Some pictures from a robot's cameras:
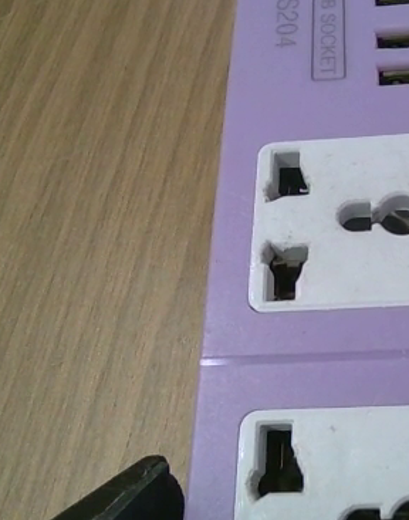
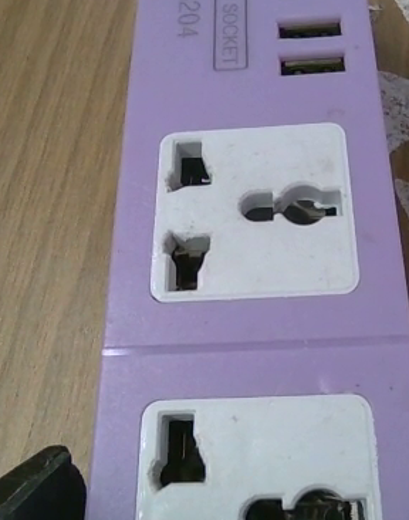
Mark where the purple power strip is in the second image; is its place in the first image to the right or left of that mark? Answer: Right
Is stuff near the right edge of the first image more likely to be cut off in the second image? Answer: No
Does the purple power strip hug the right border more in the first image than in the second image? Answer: Yes
